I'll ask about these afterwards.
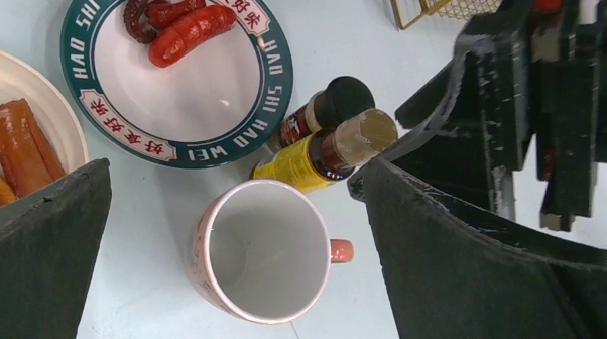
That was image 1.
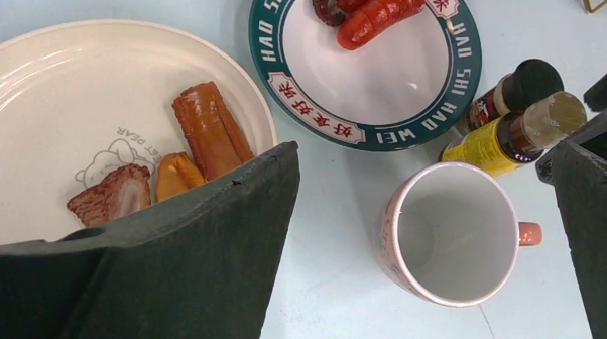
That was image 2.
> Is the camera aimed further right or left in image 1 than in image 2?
right
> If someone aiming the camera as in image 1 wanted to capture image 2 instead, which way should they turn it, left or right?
left
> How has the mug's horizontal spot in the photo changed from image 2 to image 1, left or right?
left
